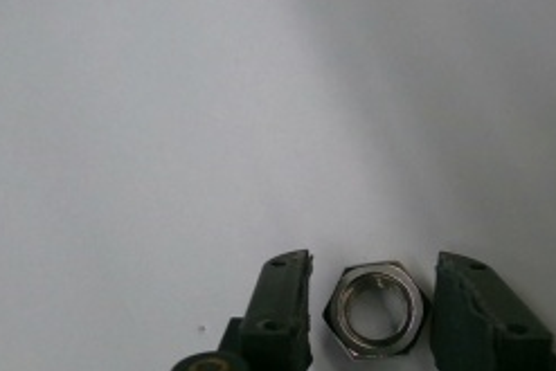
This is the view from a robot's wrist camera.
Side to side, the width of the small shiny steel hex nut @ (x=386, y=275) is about 2.2 cm.
